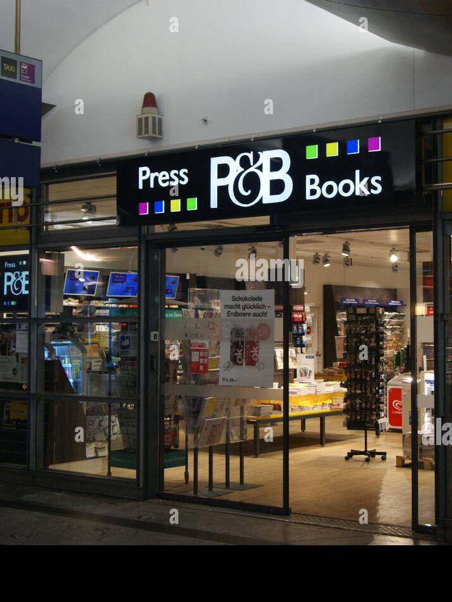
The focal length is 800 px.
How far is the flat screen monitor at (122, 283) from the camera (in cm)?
752.7
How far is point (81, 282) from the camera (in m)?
7.80
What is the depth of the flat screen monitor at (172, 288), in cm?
735.2
